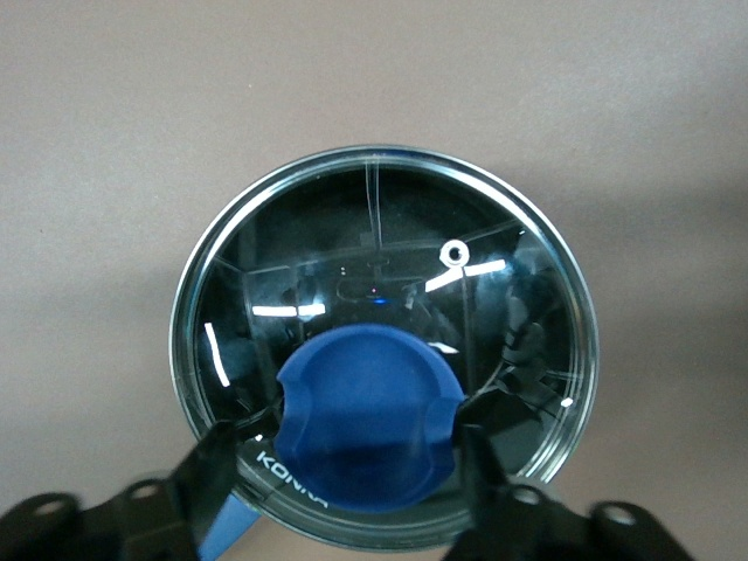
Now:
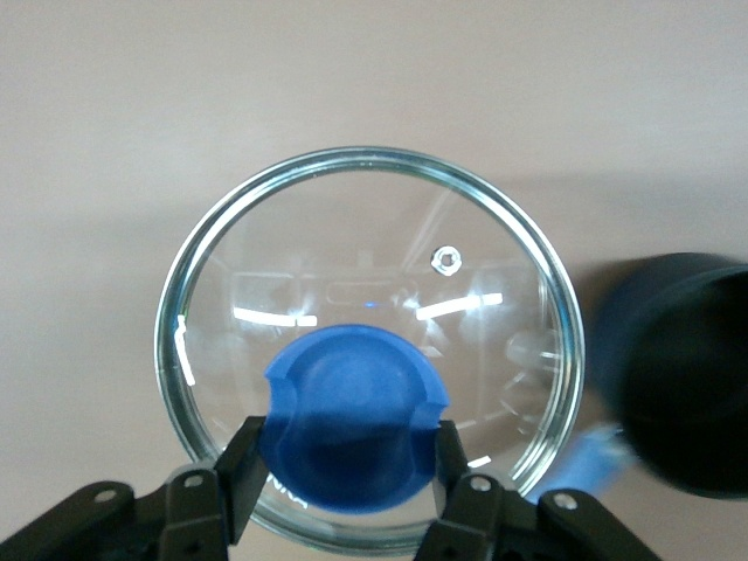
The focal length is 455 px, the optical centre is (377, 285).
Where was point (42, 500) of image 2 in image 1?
out of view
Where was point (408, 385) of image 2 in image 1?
moved
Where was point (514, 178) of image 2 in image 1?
[97, 106]
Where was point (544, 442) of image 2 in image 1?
moved
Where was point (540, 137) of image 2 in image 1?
[115, 43]
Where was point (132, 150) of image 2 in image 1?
out of view
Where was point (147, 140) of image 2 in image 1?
out of view
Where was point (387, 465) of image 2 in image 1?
moved
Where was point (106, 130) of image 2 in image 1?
out of view
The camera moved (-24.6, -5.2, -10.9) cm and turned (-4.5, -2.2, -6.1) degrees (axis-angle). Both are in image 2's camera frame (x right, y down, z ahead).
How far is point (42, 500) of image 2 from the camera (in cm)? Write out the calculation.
In image 1: out of view, so can't triangulate
Depth by eye ≈ 50.8 cm
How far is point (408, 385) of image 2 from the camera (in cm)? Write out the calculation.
In image 1: it moved, so can't triangulate
Depth by eye ≈ 13.9 cm
